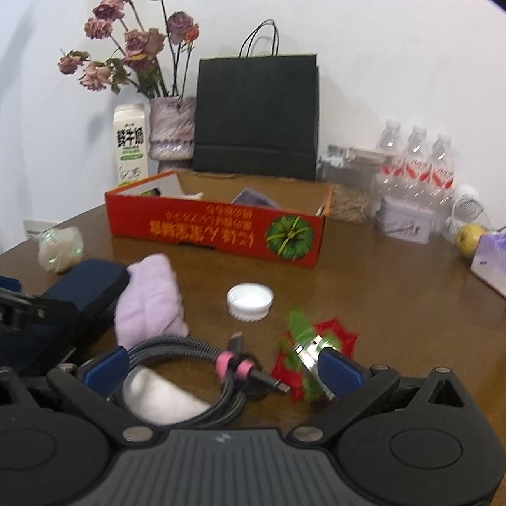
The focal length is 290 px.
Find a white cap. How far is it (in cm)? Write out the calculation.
Position in the image: (249, 302)
Edges: (226, 302), (272, 302)
Size in pixels = 272 - 226 = 46 px
Real size ≈ 4.1 cm
Distance from the camera = focal length × real size / size in pixels = 290 × 4.1 / 46 = 25.8 cm
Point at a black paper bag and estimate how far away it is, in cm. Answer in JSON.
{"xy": [257, 117], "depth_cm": 48.9}
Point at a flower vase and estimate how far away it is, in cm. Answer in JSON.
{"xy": [171, 129], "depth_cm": 54.5}
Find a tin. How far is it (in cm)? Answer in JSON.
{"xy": [404, 224], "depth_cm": 44.7}
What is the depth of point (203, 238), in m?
0.38
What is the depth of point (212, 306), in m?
0.28
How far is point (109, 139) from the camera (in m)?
0.75
